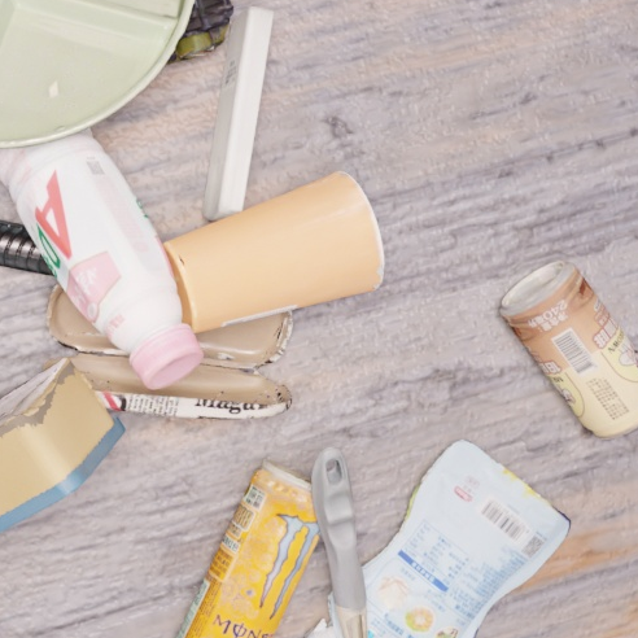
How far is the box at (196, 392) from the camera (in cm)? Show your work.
Opposite edges: (47, 314), (286, 342)
True span across the view ~ 15.4 cm
Span in the image = sqrt((286 - 47)**2 + (342 - 314)**2) = 241 px
Focal length ~ 1190 px
Distance = focal length * true span / span in the image = 1190 * 15.4 / 241 = 76.0 cm
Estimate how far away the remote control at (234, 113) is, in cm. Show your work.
Opposite edges: (253, 7), (222, 218)
True span across the view ~ 13.8 cm
Span in the image = sqrt((253 - 222)**2 + (218 - 7)**2) = 213 px
Distance = focal length * true span / span in the image = 1190 * 13.8 / 213 = 77.1 cm
